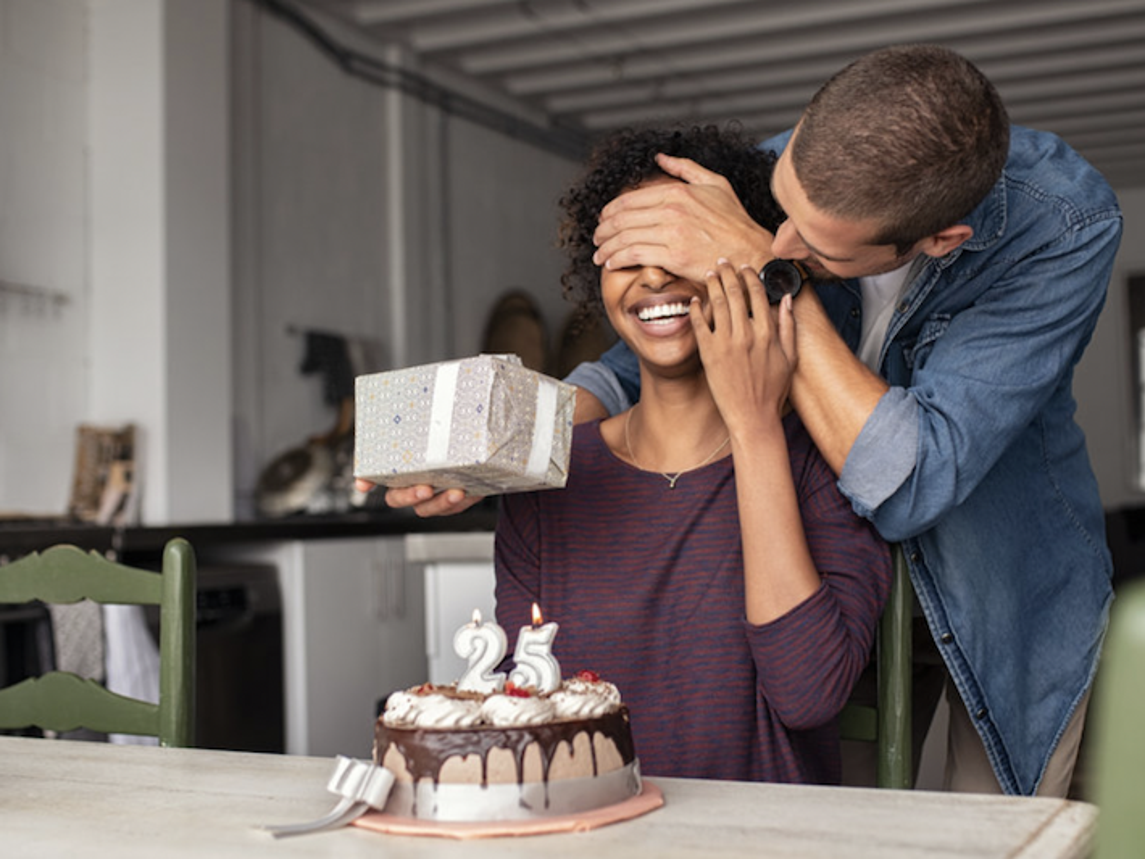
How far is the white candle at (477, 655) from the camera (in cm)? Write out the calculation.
Edges: (478, 609), (474, 693)
Actual size ≈ 6.7 cm
Size in pixels = √((478 - 474)² + (693 - 609)²) = 84 px
Focal length ≈ 1310 px
Distance = focal length × actual size / size in pixels = 1310 × 6.7 / 84 = 104.5 cm
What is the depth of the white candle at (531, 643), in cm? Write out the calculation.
Edges: (537, 603), (517, 687)
Actual size ≈ 6.8 cm
Size in pixels = √((537 - 517)² + (687 - 603)²) = 86 px
Distance = focal length × actual size / size in pixels = 1310 × 6.8 / 86 = 103.6 cm
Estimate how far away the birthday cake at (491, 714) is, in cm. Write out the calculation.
Edges: (375, 727), (631, 727)
Actual size ≈ 18.6 cm
Size in pixels = 631 - 375 = 256 px
Distance = focal length × actual size / size in pixels = 1310 × 18.6 / 256 = 95.2 cm
